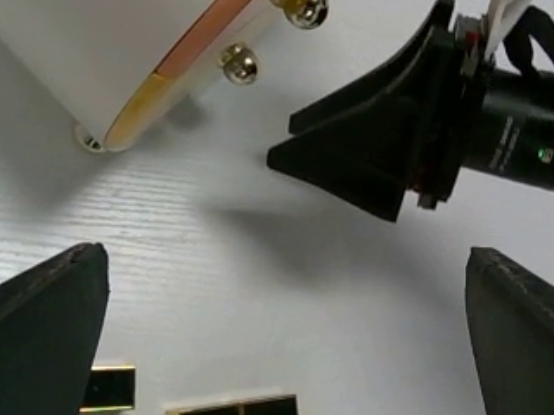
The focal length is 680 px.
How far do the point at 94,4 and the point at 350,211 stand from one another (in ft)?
0.919

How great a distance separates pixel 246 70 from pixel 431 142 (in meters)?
0.120

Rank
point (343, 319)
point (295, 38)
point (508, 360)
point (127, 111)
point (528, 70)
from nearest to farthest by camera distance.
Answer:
1. point (508, 360)
2. point (127, 111)
3. point (528, 70)
4. point (343, 319)
5. point (295, 38)

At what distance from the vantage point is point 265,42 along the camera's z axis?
48.3 cm

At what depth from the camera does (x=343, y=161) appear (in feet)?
1.182

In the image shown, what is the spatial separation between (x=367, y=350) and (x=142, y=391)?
0.156 metres

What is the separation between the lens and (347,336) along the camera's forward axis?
459 mm

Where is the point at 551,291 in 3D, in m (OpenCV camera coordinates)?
(0.046, 0.014, 0.112)

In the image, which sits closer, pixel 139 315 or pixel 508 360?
pixel 508 360

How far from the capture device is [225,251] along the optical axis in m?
0.435

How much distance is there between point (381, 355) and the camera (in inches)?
18.43

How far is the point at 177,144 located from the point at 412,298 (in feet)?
0.658

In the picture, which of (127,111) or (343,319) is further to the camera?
(343,319)

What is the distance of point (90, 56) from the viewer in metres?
0.256

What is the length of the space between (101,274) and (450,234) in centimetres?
40.5

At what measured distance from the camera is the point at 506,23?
1.053 ft

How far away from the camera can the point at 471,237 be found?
0.527 meters

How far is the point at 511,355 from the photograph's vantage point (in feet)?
0.372

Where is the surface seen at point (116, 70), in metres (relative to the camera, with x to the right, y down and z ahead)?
(-0.059, -0.051, 0.253)

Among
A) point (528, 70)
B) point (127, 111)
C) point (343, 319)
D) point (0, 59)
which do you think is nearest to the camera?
point (127, 111)

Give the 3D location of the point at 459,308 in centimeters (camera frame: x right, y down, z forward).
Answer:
(13.7, 7.6, 50.7)

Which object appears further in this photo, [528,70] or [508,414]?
[528,70]

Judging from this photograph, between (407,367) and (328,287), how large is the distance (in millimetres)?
82
